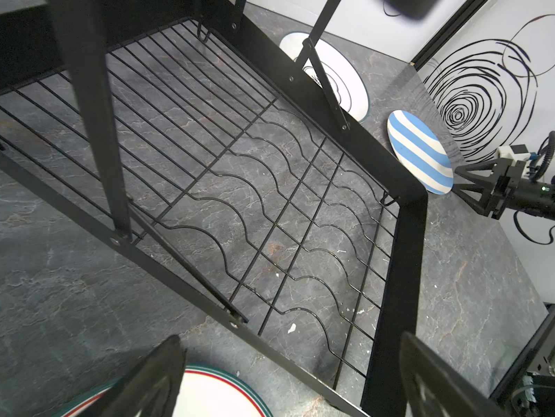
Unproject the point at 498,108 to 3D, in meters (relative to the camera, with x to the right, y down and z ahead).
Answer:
(0.587, -0.247, 0.576)

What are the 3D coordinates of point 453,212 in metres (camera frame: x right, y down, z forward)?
(0.379, 0.007, 0.474)

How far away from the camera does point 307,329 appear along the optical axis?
24.6 centimetres

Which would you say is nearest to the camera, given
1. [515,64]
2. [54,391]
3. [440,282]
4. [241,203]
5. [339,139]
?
[54,391]

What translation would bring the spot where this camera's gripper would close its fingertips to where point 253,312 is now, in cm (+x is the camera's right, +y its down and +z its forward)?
(-3.0, 4.5, 13.7)

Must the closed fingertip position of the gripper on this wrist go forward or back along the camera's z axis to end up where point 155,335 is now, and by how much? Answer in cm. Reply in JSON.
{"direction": "forward", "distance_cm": 10.4}

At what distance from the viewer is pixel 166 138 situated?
0.848 ft

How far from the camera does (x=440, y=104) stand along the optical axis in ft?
2.279

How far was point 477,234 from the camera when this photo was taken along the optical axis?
485 millimetres

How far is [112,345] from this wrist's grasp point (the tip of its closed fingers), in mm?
167

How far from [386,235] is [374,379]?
186 mm

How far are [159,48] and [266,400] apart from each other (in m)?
0.389

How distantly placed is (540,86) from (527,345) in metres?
0.543

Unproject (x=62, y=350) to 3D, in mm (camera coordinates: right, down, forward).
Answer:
(-152, 94, 175)

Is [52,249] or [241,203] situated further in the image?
[241,203]

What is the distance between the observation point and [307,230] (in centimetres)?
28.0

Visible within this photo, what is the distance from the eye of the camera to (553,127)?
49.3cm

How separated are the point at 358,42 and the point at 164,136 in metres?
0.620

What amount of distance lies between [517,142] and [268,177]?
0.681m

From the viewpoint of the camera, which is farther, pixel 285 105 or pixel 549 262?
pixel 549 262

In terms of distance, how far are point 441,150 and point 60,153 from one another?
0.680 metres

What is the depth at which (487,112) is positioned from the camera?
1.956 ft

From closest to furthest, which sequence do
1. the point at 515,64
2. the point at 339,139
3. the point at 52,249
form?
the point at 52,249 → the point at 339,139 → the point at 515,64

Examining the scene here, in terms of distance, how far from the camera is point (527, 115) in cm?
52.9

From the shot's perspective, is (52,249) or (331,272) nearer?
(52,249)

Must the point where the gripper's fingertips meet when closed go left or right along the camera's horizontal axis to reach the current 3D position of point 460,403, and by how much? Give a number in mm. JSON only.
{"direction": "right", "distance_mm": 43}

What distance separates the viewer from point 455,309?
36.2cm
